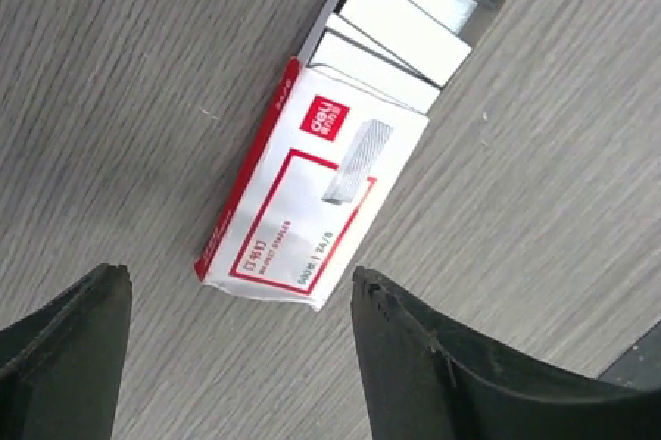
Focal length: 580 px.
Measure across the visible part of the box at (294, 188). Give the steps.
True span ~ 4.0 cm
Edges: (243, 165), (370, 223)
Span in pixels = sqrt((370 - 243)**2 + (223 - 165)**2) = 140 px
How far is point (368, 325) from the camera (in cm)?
13.0
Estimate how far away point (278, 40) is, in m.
0.15
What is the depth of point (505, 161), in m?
0.17
